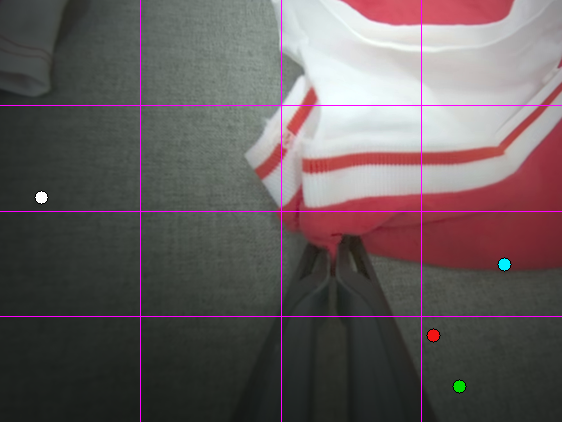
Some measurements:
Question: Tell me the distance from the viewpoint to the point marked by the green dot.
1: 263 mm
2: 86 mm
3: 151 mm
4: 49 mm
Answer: 2

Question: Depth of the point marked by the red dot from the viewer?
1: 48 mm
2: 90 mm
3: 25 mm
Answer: 2

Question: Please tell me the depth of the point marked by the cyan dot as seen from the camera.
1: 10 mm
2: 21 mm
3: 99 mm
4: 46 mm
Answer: 3

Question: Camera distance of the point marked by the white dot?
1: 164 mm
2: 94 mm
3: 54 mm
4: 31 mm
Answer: 2

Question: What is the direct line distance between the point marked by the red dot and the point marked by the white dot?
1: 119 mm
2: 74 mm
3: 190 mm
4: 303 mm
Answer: 1

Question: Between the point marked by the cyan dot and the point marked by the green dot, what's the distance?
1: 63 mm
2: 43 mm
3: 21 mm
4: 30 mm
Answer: 2

